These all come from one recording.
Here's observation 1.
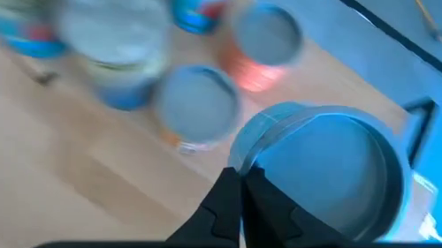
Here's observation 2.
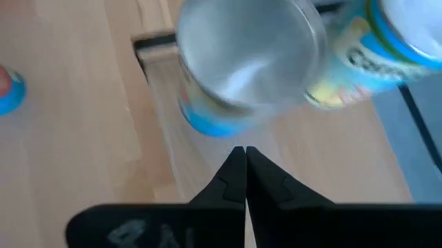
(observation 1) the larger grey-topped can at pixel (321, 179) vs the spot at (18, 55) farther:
the spot at (18, 55)
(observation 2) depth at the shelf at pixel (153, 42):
16 cm
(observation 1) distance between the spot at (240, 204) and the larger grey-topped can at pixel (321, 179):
6 cm
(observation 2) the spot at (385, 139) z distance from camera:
21 cm
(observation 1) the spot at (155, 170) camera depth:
40 cm
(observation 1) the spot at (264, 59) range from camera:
24 cm
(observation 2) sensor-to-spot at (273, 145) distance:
19 cm
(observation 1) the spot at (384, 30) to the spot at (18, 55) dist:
181 cm
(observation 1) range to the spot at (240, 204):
7 cm
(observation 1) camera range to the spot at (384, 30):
166 cm
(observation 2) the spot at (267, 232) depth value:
7 cm
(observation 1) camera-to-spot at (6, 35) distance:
23 cm
